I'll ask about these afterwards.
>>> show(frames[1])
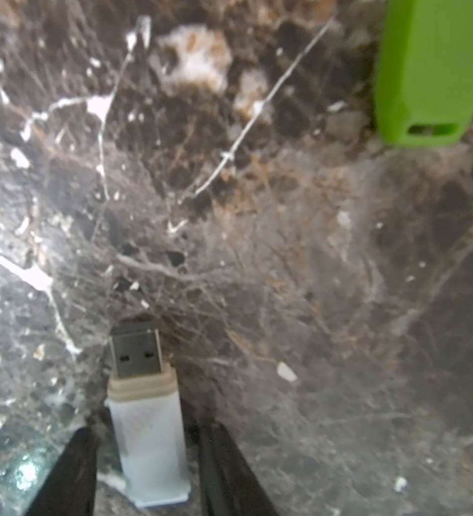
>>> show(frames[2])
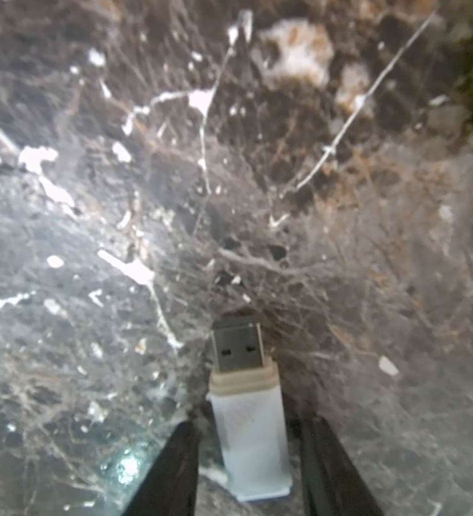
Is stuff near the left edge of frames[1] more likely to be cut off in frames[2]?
No.
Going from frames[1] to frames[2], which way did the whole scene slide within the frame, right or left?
Right.
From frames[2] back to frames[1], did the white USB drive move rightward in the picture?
No.
